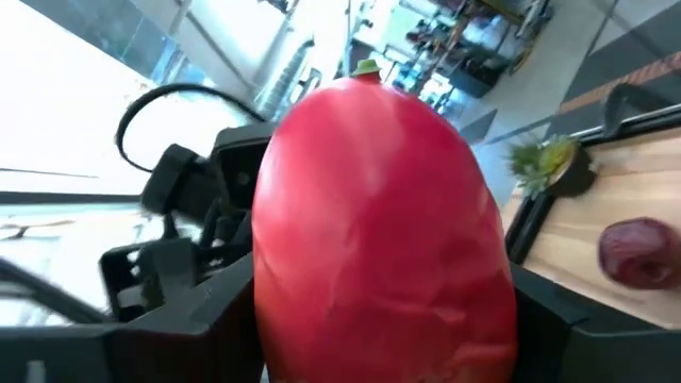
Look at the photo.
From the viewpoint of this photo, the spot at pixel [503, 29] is 183 in away.
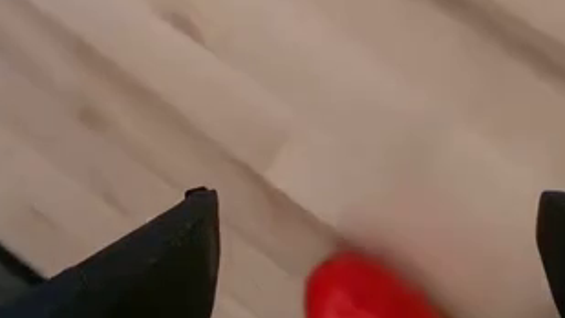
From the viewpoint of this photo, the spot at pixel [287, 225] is 13 in away.
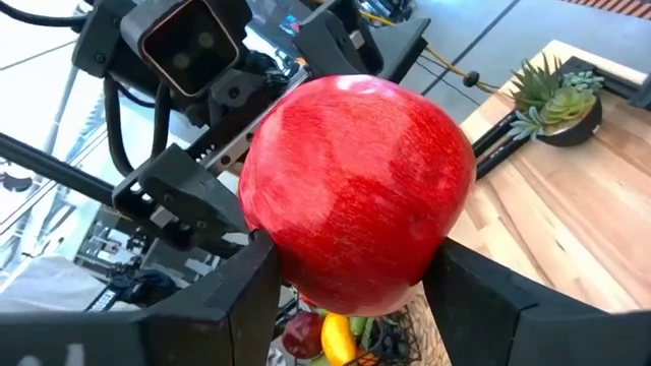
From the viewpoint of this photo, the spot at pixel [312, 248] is 4 in away.
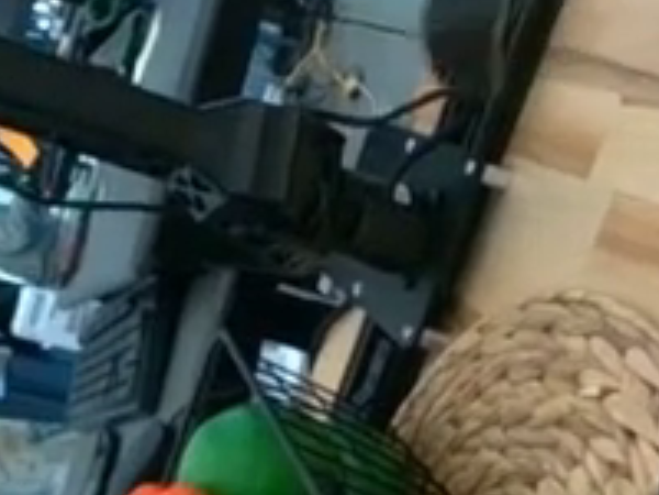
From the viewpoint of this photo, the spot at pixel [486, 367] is 23 in away.
